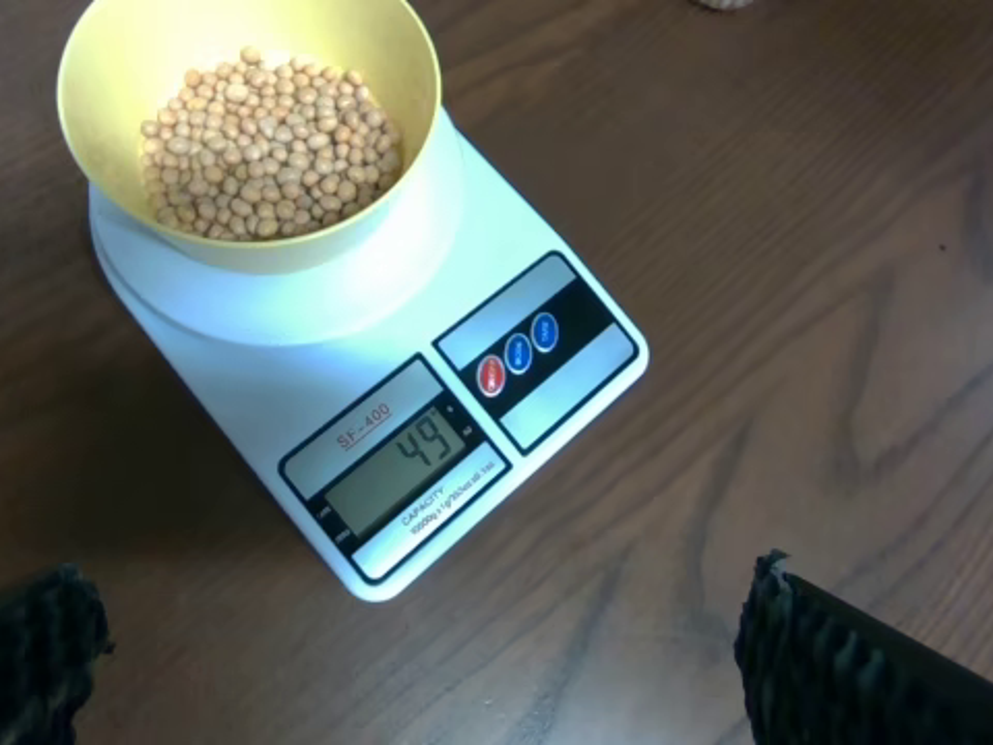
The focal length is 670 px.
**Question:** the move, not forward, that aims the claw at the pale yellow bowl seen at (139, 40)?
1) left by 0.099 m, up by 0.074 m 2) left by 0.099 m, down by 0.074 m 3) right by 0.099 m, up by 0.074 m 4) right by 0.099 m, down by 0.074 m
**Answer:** 1

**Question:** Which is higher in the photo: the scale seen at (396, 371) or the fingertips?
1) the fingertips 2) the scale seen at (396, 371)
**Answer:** 2

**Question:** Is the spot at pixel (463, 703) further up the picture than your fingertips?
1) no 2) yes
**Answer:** 1

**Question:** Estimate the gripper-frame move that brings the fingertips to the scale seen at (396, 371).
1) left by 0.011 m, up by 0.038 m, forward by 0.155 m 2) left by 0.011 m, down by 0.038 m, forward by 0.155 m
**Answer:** 2

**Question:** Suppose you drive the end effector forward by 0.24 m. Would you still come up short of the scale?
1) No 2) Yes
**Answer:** 1

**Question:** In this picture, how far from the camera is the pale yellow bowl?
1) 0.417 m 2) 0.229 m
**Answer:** 2

